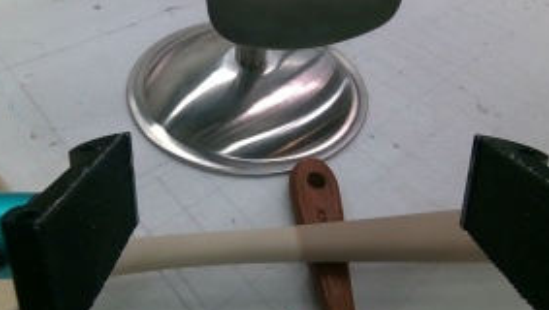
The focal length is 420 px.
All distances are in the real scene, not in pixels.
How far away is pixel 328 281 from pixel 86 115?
16.2cm

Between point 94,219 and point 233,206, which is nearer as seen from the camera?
point 94,219

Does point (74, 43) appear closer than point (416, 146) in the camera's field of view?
No

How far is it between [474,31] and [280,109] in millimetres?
192

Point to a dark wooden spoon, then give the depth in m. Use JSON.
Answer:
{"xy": [338, 303], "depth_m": 0.165}

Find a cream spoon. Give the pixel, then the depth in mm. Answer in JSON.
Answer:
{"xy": [274, 247], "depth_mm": 165}

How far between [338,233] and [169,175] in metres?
0.092

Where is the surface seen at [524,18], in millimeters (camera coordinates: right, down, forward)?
(212, -116, 358)

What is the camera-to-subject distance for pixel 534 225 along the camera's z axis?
0.265ft

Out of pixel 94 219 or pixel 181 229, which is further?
pixel 181 229

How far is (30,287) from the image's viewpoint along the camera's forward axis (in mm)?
66

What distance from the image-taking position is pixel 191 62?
26.8 centimetres

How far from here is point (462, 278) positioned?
0.630ft

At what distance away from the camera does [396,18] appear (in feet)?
1.114

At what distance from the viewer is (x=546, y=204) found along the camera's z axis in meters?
0.078

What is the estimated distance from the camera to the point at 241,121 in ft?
0.785

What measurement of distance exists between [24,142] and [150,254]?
11.1 cm

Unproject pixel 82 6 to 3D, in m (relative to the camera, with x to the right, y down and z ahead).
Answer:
(-0.147, -0.114, 0.311)

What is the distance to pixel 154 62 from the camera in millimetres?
268
